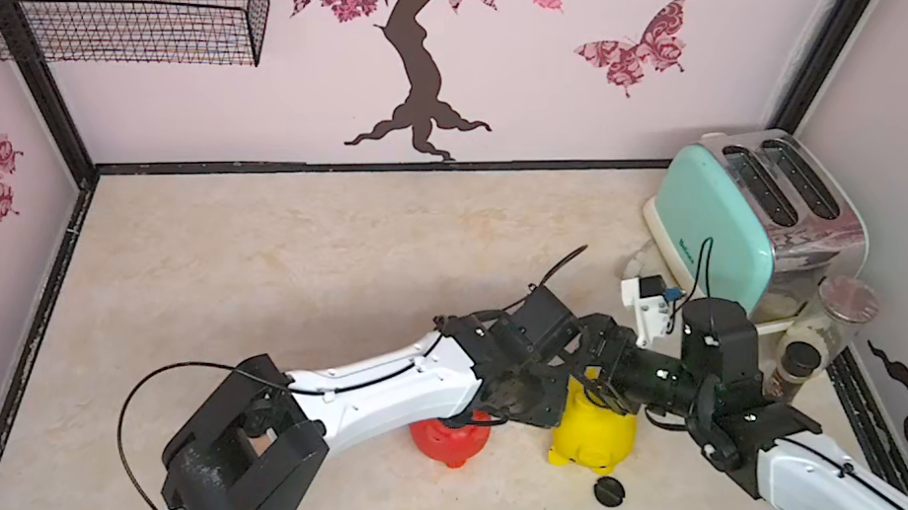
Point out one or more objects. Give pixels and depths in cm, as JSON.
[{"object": "glass spice jar", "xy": [843, 303], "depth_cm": 87.8}]
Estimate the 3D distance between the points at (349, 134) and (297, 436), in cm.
82.2
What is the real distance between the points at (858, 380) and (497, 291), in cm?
53.1
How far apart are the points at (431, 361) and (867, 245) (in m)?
0.66
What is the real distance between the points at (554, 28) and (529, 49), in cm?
5.4
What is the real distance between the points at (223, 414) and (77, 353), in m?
0.59
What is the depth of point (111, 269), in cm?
110.2
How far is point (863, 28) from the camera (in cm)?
103.7
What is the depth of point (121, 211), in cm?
119.2
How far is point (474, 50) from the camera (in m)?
1.13
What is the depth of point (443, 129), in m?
1.24
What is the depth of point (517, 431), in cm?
93.3
